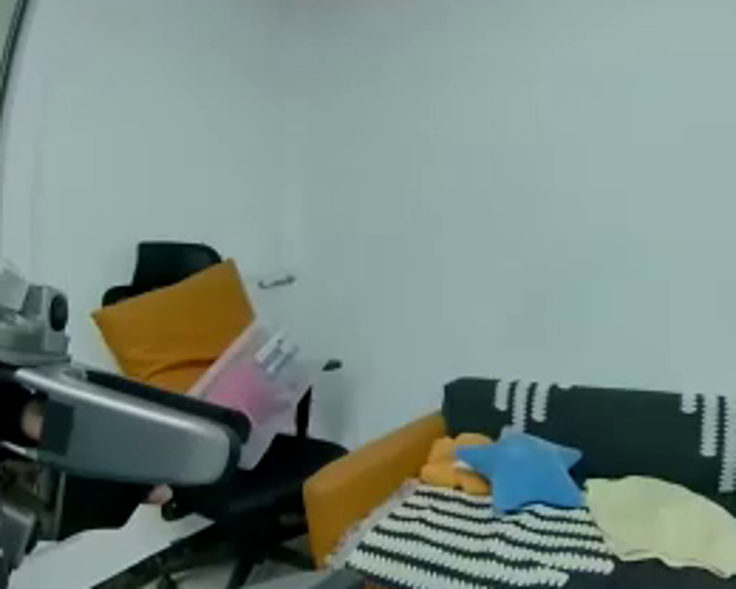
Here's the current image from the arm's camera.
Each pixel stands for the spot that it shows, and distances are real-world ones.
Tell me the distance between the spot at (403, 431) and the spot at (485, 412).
0.28 m

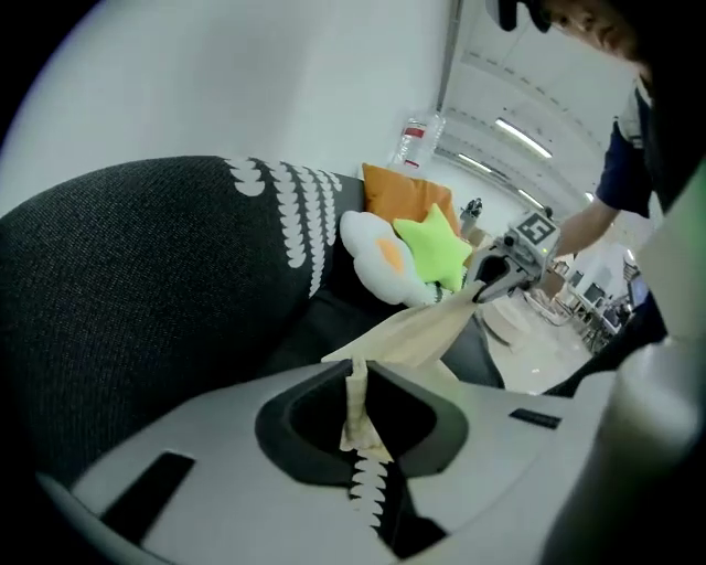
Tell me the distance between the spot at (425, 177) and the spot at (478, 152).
5.37 m

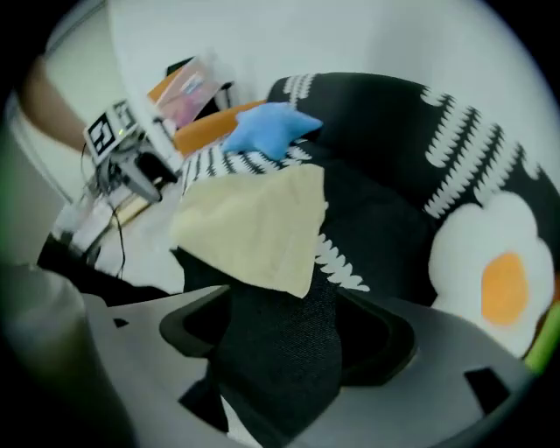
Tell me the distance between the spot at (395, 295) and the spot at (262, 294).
0.20 m

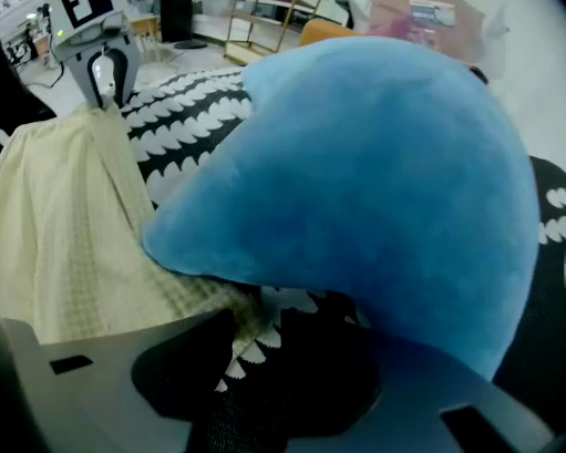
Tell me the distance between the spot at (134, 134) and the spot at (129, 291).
0.17 m

